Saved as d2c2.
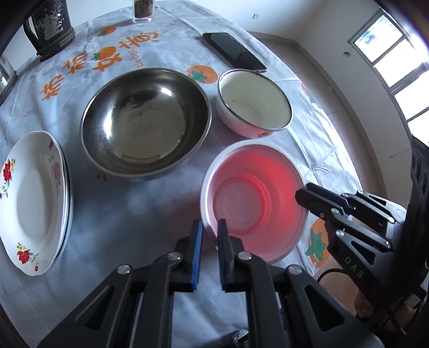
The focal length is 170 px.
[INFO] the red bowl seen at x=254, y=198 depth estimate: 0.183 meters.
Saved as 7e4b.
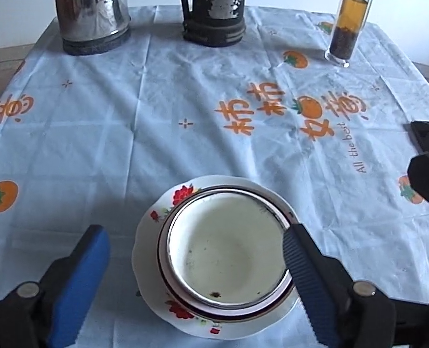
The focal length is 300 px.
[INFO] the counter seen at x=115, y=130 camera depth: 0.436 meters.
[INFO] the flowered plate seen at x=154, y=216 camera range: 0.313 meters.
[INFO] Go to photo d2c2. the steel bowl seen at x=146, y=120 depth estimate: 0.165 meters.
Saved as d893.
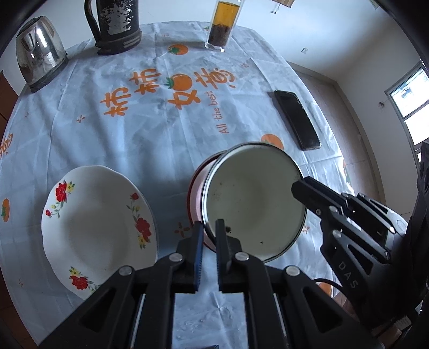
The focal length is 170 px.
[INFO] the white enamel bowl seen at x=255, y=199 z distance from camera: 0.172 meters.
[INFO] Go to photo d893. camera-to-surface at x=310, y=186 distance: 0.130 meters.
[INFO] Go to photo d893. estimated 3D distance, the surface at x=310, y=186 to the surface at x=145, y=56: 0.439 meters.
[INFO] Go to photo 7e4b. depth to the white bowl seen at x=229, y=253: 0.294 meters.
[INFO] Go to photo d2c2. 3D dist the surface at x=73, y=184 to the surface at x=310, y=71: 3.183 meters.
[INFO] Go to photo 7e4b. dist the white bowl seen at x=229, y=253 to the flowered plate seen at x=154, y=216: 0.087 meters.
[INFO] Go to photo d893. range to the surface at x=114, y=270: 0.168 meters.
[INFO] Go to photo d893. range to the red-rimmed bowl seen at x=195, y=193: 0.164 meters.
